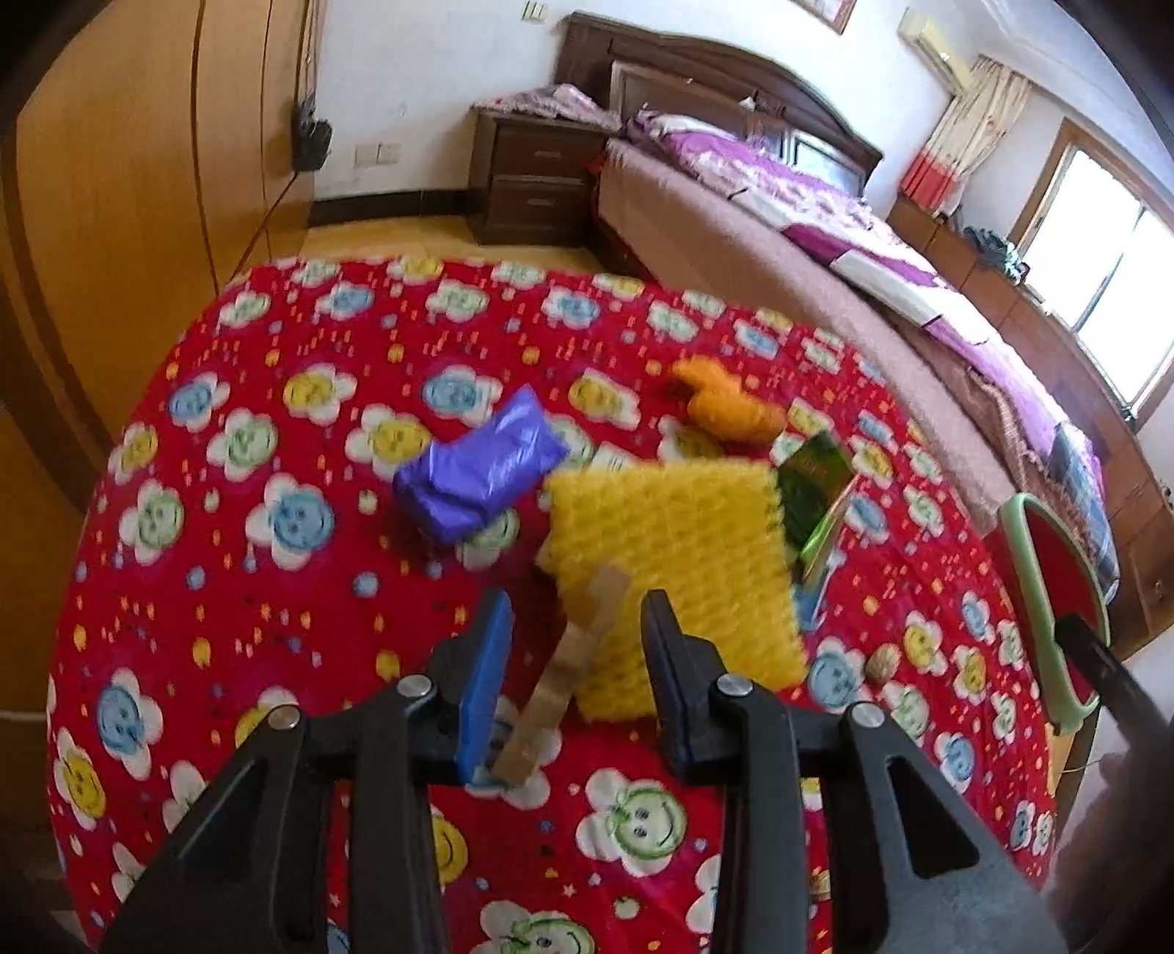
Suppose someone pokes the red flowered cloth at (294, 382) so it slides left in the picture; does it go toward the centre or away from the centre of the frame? Away from the centre
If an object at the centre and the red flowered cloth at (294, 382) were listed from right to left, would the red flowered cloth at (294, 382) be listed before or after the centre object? After
